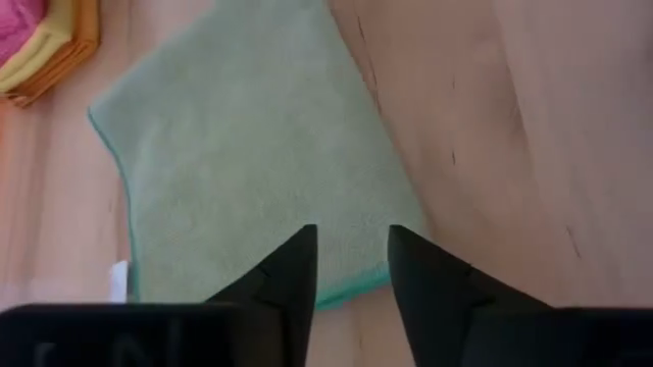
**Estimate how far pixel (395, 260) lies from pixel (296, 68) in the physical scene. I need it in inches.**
5.9 in.

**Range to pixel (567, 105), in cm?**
14.3 cm.

